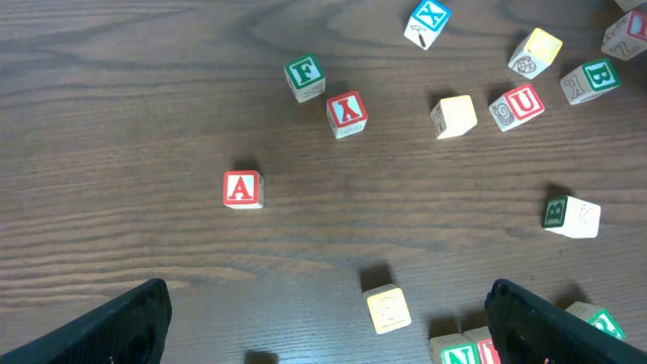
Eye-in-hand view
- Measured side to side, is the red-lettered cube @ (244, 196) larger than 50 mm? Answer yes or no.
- no
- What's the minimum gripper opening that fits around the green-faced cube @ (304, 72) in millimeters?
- 34 mm
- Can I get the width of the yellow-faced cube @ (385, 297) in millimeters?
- 31 mm
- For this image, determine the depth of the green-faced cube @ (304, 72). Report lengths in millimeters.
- 308 mm
